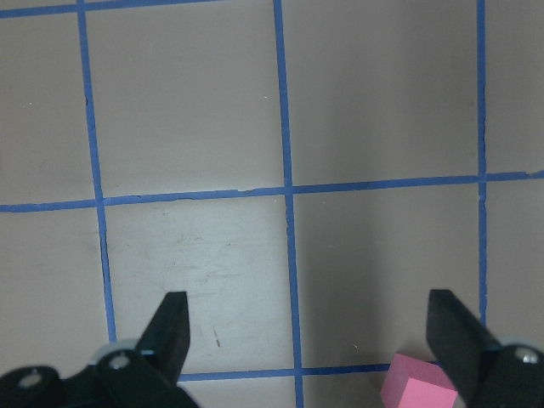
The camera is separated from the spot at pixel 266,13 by 47.6 centimetres.
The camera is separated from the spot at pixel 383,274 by 50.4 centimetres.
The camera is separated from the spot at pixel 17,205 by 50.2 centimetres.
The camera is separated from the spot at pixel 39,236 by 50.6 centimetres.
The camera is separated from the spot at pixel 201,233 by 50.2 centimetres.
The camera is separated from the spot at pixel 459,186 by 49.2 centimetres.
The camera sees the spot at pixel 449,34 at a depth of 47.6 centimetres.
